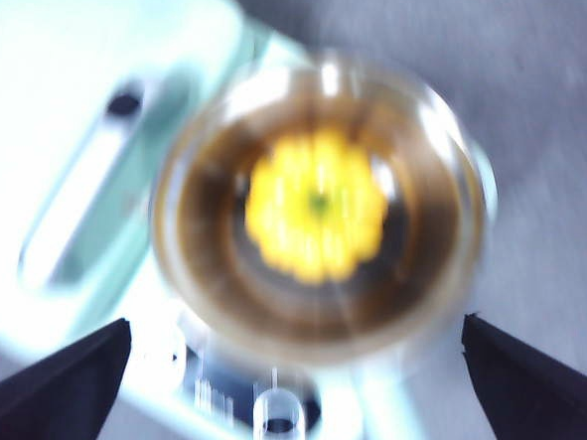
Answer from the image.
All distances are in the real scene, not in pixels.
Give an estimate of the distance between pixel [125, 25] and pixel [4, 237]. 14.0 centimeters.
How much distance separates the camera from pixel [4, 237]? 26.2 centimeters.
Would you say pixel [125, 25] or pixel [574, 57] is farther from the camera? Pixel [574, 57].
Which sits closer to the camera, pixel [113, 366] or pixel [330, 410], in this frame? Pixel [113, 366].
Give me the range from the camera to pixel [188, 389]. 29.2 centimeters.
Say the depth of pixel [562, 169]. 33.0 centimeters.
